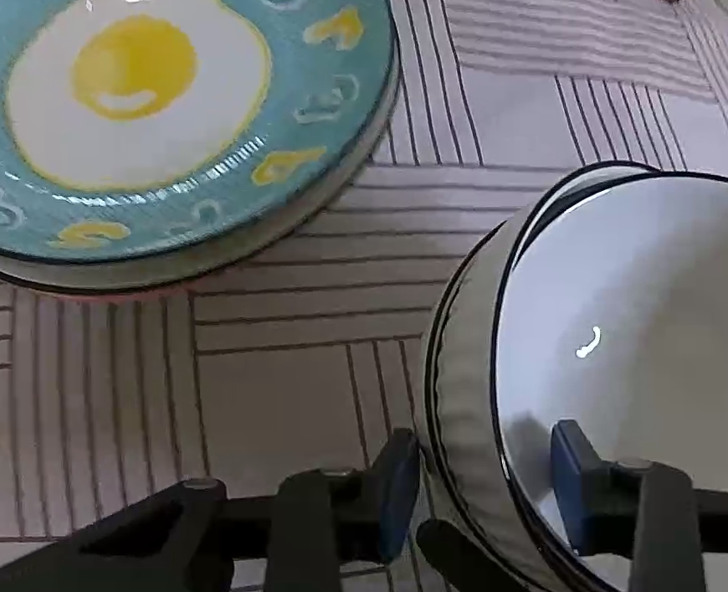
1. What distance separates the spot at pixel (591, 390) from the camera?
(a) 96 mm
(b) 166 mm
b
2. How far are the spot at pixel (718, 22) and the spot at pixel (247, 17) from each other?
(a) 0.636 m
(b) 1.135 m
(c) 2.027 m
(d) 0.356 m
d
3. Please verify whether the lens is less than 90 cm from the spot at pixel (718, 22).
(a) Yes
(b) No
a
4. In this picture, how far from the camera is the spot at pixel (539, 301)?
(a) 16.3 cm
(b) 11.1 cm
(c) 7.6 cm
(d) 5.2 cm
a
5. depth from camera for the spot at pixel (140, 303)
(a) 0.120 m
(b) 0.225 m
b
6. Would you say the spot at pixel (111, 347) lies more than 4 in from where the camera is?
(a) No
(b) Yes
b
